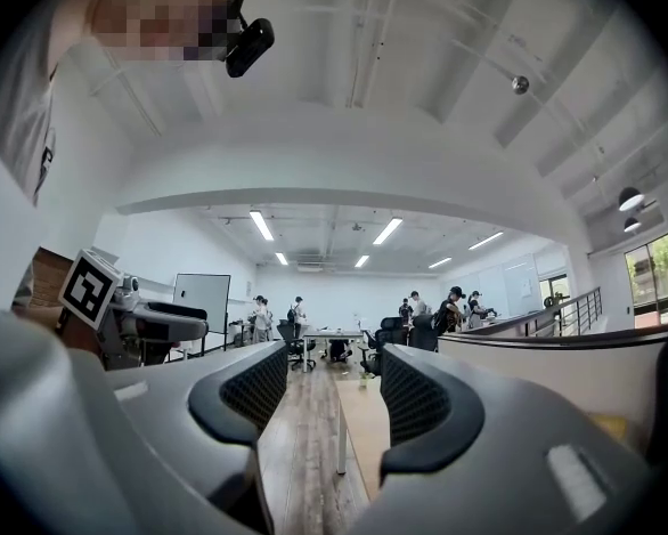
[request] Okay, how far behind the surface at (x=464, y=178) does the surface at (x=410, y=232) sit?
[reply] I'd say 3.37 meters.
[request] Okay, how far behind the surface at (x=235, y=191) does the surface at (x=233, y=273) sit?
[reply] I'd say 3.62 meters.
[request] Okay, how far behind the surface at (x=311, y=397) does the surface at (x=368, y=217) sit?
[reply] I'd say 2.31 meters.
